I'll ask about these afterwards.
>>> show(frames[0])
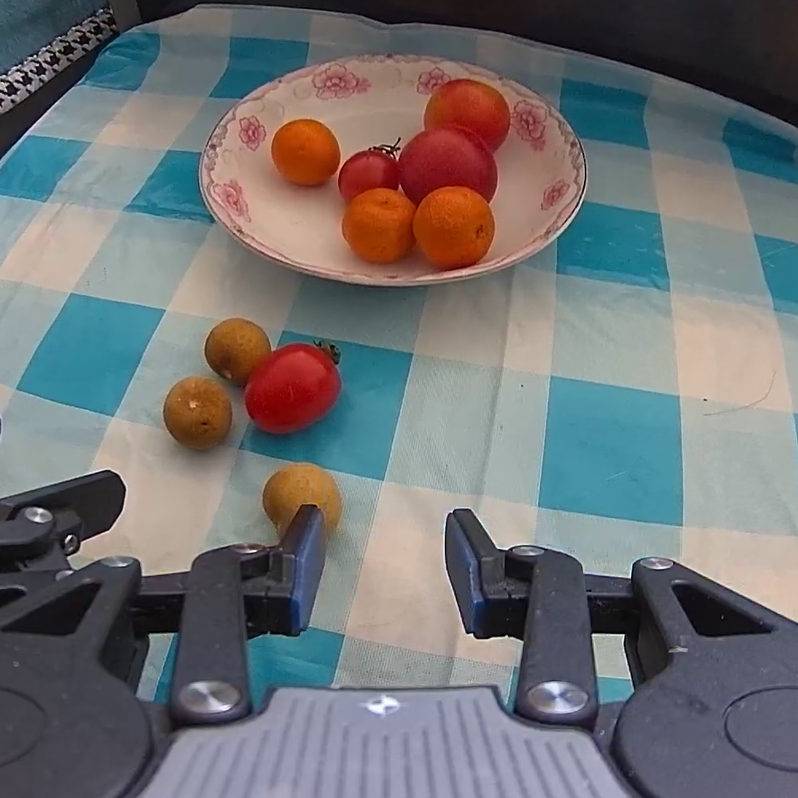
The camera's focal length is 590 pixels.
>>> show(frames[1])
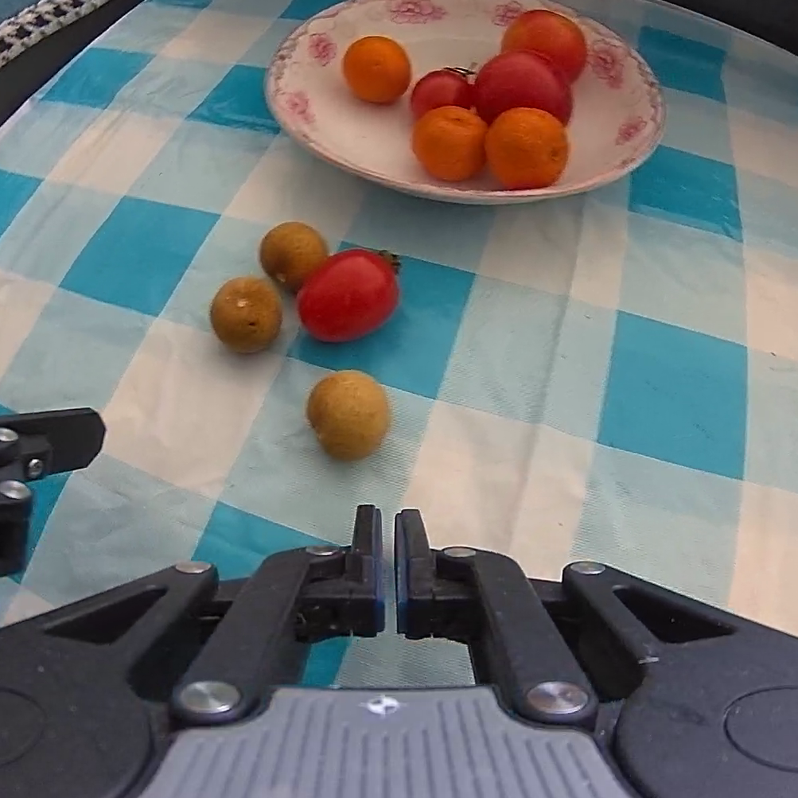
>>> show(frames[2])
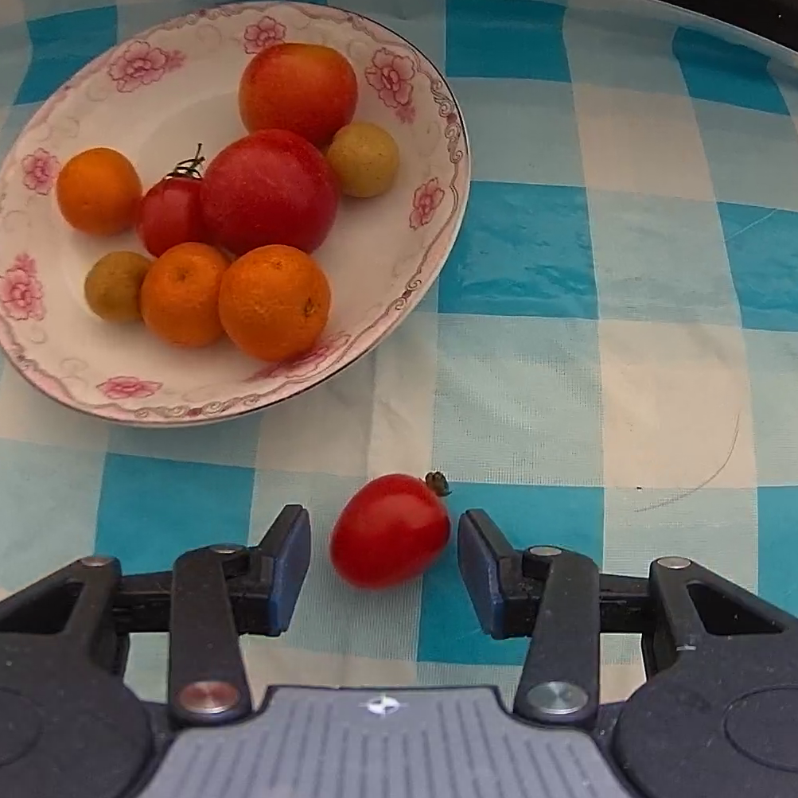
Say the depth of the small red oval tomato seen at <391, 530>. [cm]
About 13.6 centimeters
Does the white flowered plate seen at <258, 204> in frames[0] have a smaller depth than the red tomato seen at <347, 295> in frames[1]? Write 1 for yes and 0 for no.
0
